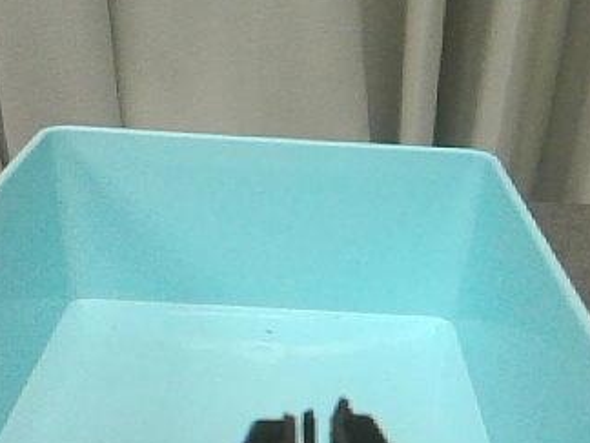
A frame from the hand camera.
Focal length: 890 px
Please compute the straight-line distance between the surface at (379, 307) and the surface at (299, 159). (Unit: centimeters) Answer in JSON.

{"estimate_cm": 9.9}

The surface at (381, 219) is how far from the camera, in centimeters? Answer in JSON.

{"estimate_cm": 48.8}

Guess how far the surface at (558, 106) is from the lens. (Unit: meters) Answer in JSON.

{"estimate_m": 0.706}

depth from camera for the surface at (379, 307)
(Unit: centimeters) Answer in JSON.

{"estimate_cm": 50.8}

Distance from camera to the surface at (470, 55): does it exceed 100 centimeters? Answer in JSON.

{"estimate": false}

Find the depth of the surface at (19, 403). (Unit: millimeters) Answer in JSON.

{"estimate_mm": 414}

